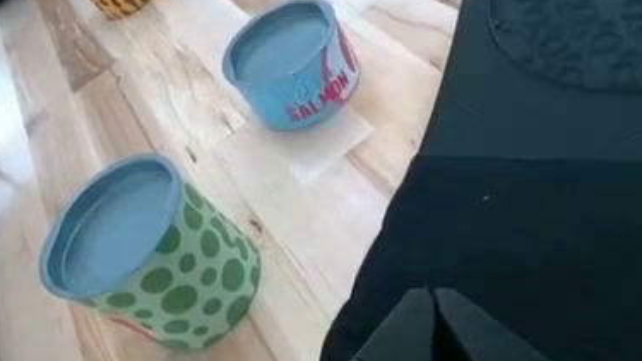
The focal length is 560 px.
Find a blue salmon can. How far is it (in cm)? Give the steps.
Location: (293, 60)
Endpoints: (239, 94), (347, 40)
Size in pixels = √((347 - 239)² + (94 - 40)²) = 121 px
True size ≈ 6.0 cm
Distance = focal length × true size / size in pixels = 560 × 6.0 / 121 = 27.8 cm
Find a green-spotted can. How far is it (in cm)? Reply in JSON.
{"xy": [153, 255], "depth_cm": 19.5}
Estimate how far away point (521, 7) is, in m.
0.254
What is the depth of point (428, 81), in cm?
27.5
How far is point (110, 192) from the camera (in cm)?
23.3
